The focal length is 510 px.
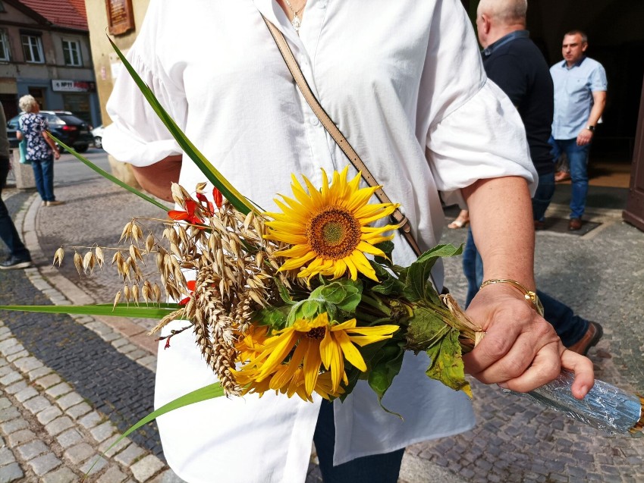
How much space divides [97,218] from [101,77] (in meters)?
3.65

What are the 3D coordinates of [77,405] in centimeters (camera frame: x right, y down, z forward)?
(-143, 96, 300)

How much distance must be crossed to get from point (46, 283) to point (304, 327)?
5.20 metres

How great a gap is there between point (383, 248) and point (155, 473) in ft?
7.04

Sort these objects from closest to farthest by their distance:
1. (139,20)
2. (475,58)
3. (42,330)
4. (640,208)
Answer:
(475,58), (42,330), (640,208), (139,20)

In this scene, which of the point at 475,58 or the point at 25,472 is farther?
the point at 25,472

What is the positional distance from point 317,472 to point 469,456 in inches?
28.3

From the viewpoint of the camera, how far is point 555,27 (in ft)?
34.8

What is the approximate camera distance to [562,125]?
599 cm

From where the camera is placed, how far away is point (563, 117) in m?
5.97

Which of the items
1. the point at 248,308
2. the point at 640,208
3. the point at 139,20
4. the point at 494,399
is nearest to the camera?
the point at 248,308

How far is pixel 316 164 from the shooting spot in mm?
1166

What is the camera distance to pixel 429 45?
3.87 feet

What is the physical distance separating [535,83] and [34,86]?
121ft

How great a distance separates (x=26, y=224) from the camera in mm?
7698

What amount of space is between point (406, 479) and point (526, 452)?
0.60m

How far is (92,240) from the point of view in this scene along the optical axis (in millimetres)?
6256

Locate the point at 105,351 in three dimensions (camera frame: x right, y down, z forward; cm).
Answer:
(-153, 78, 363)

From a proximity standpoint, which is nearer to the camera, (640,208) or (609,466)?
(609,466)

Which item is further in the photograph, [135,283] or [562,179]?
[562,179]

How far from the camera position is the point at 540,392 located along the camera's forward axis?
35.4 inches

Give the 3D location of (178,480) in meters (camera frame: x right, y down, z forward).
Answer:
(-0.66, 1.10, 2.35)

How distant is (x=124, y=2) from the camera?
8.52 m
